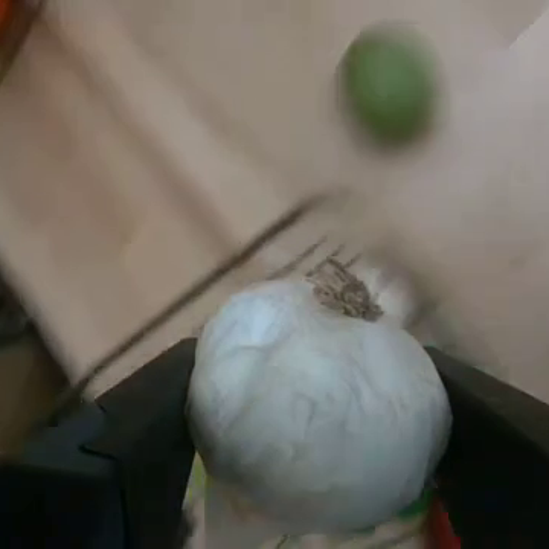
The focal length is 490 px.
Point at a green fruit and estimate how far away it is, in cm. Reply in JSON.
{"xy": [389, 89], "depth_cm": 24.3}
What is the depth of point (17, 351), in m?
0.40
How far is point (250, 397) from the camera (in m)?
0.08
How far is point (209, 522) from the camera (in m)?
0.36
